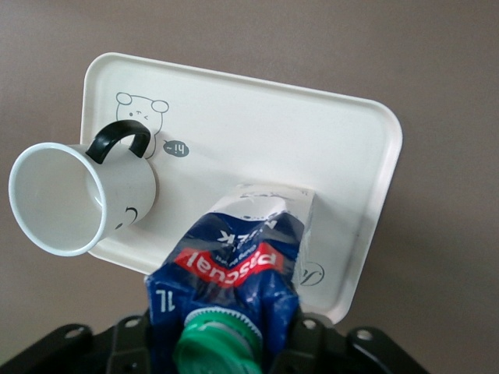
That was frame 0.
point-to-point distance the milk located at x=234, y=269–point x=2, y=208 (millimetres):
393
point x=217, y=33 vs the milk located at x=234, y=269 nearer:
milk located at x=234, y=269
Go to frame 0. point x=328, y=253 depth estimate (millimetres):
291
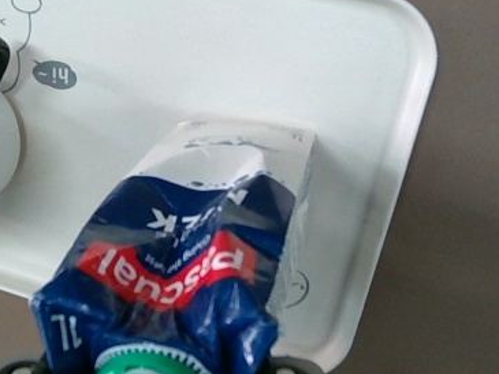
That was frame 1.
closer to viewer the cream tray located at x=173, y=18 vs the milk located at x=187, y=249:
milk
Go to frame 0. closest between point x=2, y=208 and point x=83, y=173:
point x=83, y=173
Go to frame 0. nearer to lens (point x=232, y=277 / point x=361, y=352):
point x=361, y=352
